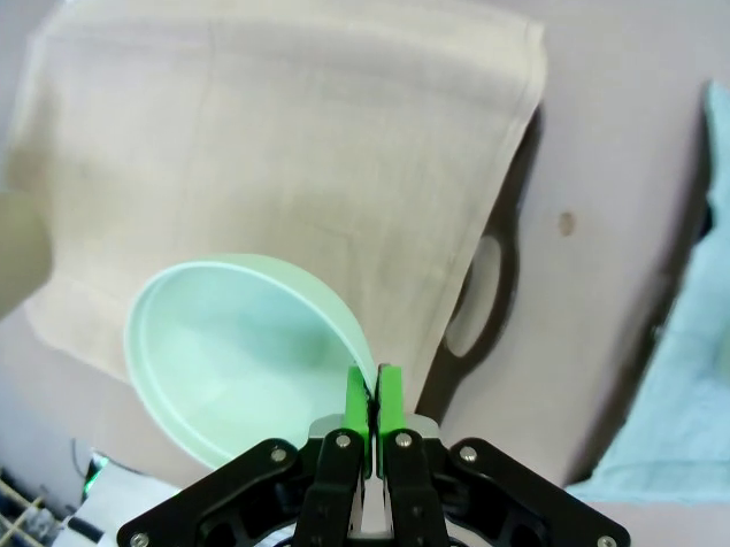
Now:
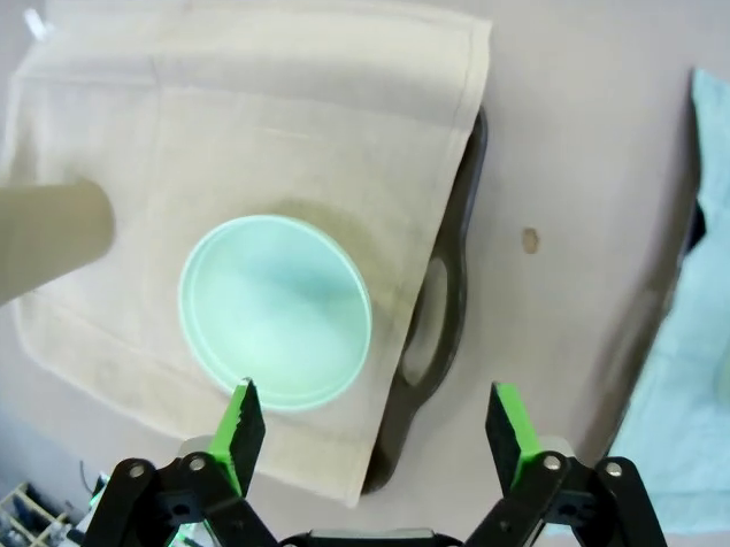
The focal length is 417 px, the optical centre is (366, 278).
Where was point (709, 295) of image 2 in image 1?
[713, 281]
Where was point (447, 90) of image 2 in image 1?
[511, 83]
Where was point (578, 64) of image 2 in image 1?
[616, 72]
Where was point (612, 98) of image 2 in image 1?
[641, 103]
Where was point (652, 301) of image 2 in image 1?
[665, 284]
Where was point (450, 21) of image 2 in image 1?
[508, 20]
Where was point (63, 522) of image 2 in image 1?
[39, 507]
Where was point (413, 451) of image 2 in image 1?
[446, 420]
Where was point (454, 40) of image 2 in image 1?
[512, 38]
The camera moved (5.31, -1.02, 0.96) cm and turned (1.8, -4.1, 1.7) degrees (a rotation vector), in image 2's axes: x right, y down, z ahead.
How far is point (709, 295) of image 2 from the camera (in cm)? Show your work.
Same point in image 1: (713, 281)
Lens distortion: too large to triangulate
Depth by eye ≈ 20.9 cm
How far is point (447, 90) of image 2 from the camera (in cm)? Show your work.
Same point in image 1: (511, 83)
Lens distortion: too large to triangulate
Depth by eye ≈ 20.1 cm
